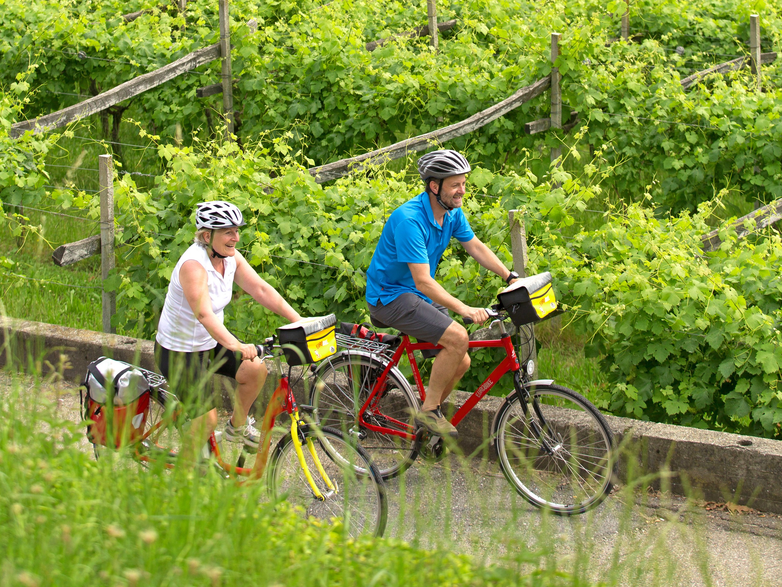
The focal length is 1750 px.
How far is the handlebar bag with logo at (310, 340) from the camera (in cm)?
815.6
